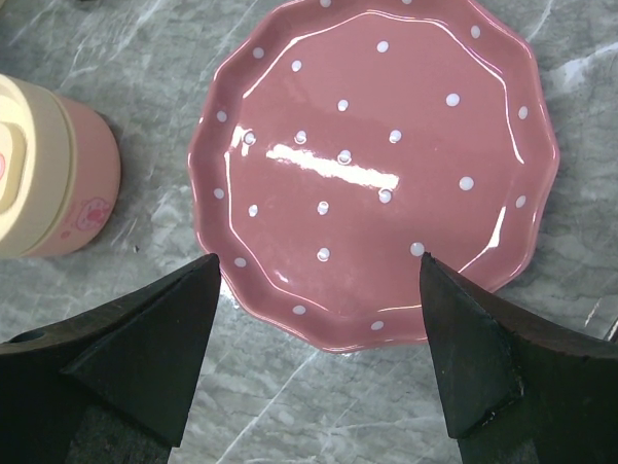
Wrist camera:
**Fingertips: closer than 480 millimetres to the round cream lid at <32, 137>? (Y/N)**
Y.

**Fingertips: closer than 200 millimetres to the pink dotted plate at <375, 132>? (Y/N)**
Y.

